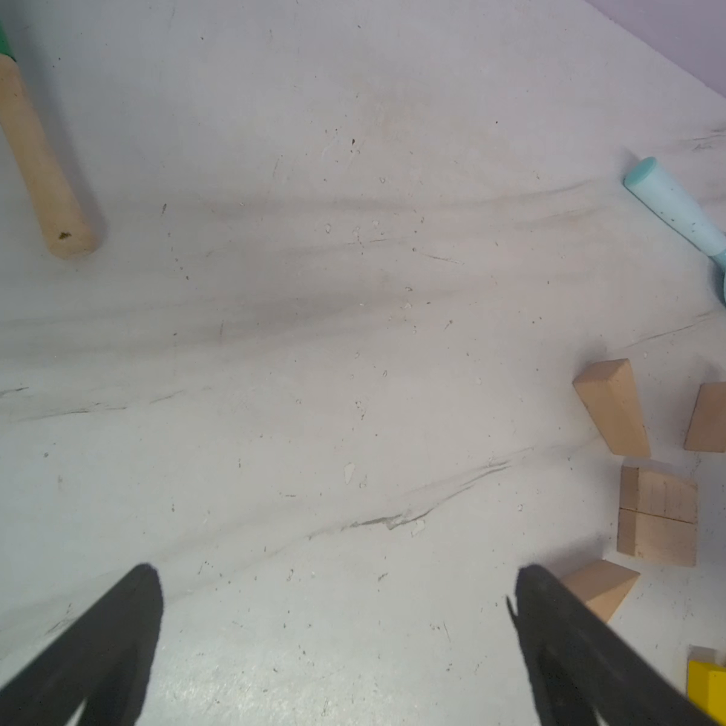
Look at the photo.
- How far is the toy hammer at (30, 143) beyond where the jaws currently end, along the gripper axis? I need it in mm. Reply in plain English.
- 157 mm forward.
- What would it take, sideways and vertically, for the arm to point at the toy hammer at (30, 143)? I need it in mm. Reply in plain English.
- Jog 150 mm left and 85 mm up.
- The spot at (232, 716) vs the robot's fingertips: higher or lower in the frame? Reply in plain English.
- The spot at (232, 716) is lower in the frame.
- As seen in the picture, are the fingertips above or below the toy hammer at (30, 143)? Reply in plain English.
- In the picture, the fingertips are below the toy hammer at (30, 143).
